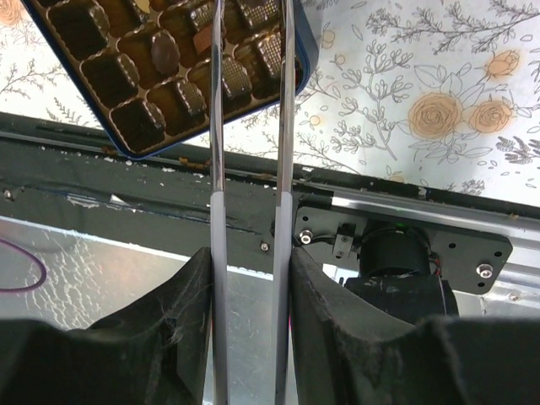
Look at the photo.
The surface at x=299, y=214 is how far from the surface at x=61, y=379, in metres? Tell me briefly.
Somewhere around 0.345 metres.
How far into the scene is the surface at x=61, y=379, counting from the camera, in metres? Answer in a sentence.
It's roughly 0.034 metres from the lens.
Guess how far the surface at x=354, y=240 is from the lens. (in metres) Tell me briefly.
0.374 metres or so.
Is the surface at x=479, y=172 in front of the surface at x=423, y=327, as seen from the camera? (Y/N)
N
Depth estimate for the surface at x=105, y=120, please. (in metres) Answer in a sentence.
I'd estimate 0.312 metres.
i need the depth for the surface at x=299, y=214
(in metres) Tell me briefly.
0.375 metres or so.
